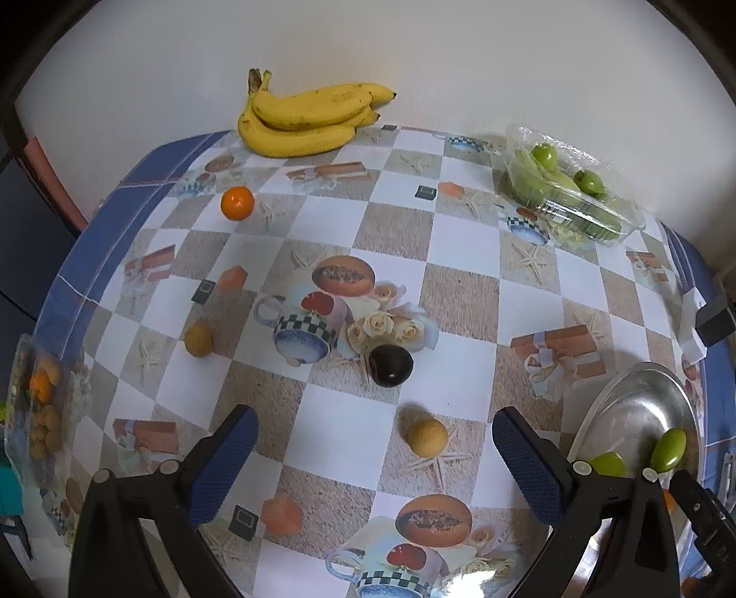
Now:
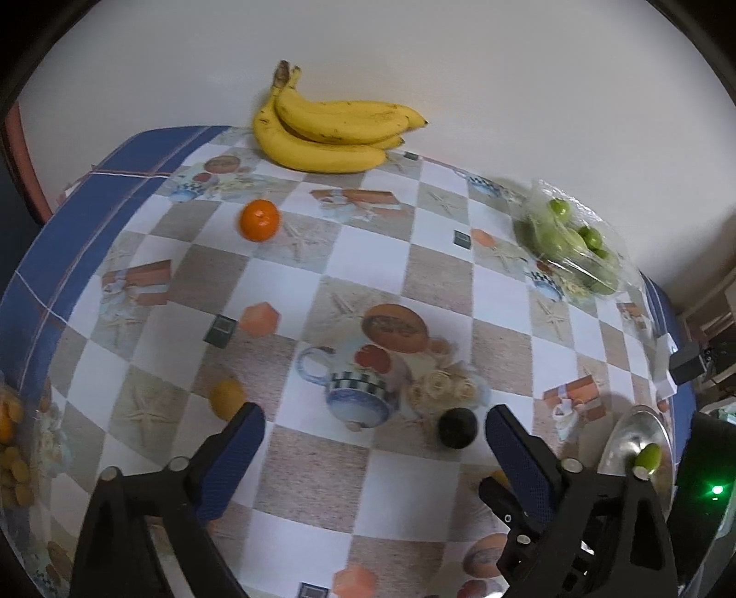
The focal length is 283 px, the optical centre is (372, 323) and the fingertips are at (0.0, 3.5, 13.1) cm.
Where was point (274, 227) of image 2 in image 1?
[250, 206]
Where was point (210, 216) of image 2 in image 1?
[205, 207]
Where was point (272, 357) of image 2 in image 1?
[237, 306]
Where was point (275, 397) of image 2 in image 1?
[235, 338]
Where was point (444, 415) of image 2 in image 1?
[373, 351]
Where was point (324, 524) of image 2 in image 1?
[259, 449]
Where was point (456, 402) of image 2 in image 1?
[395, 342]
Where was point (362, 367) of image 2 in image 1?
[307, 310]
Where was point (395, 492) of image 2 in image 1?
[325, 427]
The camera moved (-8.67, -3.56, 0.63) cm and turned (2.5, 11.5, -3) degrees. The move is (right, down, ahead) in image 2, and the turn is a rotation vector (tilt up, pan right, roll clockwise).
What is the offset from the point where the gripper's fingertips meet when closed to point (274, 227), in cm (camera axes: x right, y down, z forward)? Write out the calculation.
Same point in image 1: (250, 206)
Lens distortion: too large to triangulate
Depth by eye: about 22.2 cm
Right of the camera: about -8.4 cm
Down from the camera: about -8.2 cm
From the fingertips = (right, down, depth) - fingertips = (-8.4, -8.2, 22.2) - (0.0, 3.5, 13.1) = (-8.4, -11.7, 9.1) cm
Is that point where the fingertips would close? no
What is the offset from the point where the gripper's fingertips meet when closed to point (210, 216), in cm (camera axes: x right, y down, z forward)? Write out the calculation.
Same point in image 1: (205, 207)
Lens distortion: too large to triangulate
Depth by eye: about 23.6 cm
Right of the camera: about -16.3 cm
Down from the camera: about -10.8 cm
From the fingertips = (right, down, depth) - fingertips = (-16.3, -10.8, 23.6) - (0.0, 3.5, 13.1) = (-16.3, -14.3, 10.5) cm
Is that point where the fingertips would close? no
